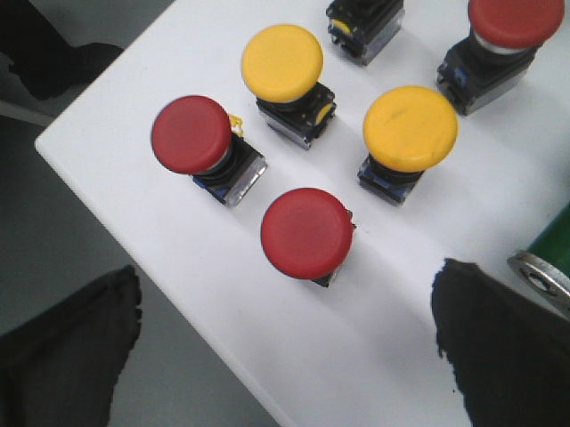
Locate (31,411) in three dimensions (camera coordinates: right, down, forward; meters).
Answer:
(-0.038, 0.033, 0.066)

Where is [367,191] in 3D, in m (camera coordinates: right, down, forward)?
(0.047, -0.001, 0.252)

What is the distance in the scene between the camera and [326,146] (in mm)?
262

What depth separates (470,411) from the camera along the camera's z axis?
0.093m

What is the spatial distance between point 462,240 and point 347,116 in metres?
0.097

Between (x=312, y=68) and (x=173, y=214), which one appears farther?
(x=173, y=214)

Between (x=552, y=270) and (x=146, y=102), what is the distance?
0.807 feet

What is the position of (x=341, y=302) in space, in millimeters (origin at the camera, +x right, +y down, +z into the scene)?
(31, 60, 240)

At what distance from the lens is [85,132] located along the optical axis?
0.960ft

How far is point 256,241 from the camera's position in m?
0.257

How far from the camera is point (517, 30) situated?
0.597 feet

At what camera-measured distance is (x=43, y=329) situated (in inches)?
2.92

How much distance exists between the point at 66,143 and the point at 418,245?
234 mm

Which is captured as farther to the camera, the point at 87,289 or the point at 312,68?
the point at 312,68

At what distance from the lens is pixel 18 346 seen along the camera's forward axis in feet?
0.224

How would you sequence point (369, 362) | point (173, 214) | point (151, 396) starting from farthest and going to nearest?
1. point (151, 396)
2. point (173, 214)
3. point (369, 362)

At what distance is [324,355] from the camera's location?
0.236 meters

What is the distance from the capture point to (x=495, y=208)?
23.7 centimetres

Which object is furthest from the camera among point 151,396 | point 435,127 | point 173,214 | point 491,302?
point 151,396

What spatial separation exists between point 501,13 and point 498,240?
114mm

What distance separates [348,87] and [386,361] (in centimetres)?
15.8

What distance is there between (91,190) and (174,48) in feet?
0.358

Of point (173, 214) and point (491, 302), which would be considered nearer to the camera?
point (491, 302)
